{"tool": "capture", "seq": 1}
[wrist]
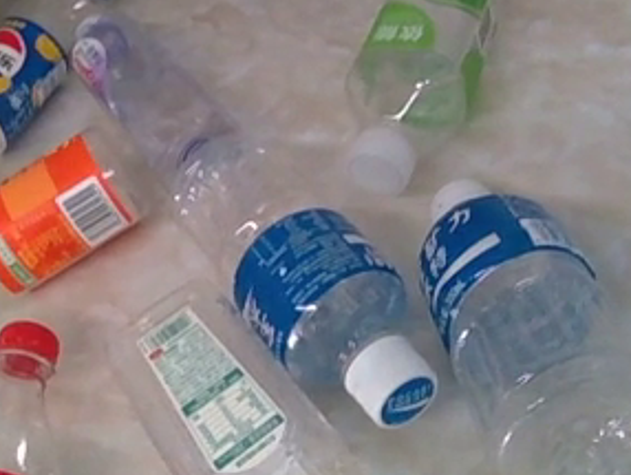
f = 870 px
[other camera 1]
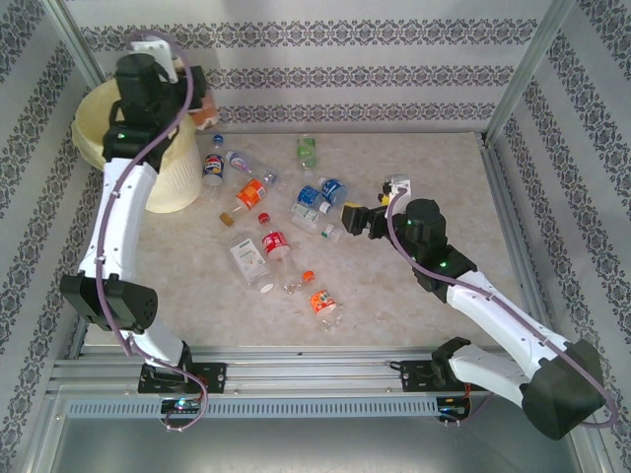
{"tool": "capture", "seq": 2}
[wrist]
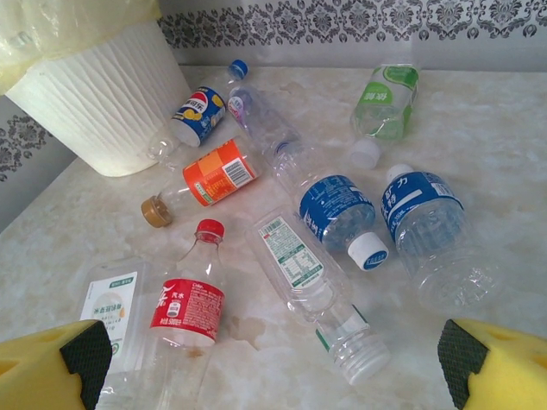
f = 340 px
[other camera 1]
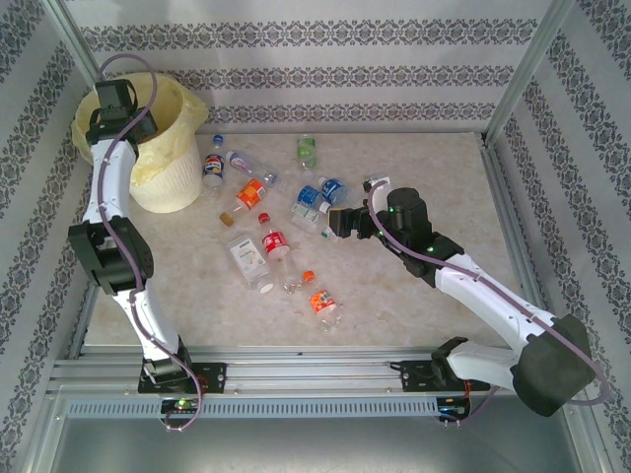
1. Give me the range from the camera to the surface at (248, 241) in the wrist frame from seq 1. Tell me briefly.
Around 0.394 meters.
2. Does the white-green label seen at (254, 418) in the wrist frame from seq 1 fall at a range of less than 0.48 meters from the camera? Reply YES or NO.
YES
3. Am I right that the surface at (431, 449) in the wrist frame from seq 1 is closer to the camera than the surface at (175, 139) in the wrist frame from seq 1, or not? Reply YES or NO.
YES
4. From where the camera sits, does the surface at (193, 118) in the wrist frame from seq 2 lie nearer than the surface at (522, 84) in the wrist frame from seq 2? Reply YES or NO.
NO
